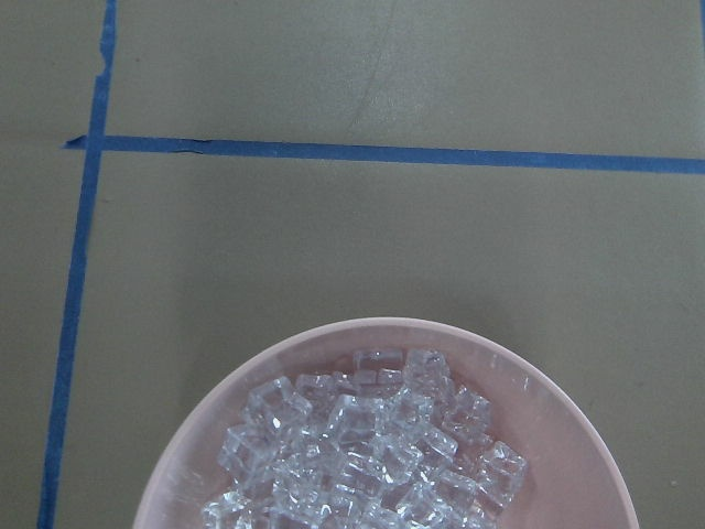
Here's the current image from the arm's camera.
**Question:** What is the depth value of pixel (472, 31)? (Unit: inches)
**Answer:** 13.6 inches

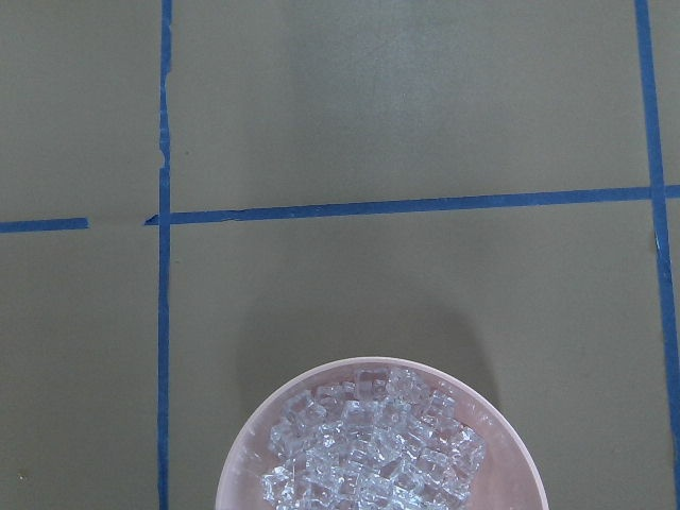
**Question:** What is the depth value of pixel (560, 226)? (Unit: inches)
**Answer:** 15.4 inches

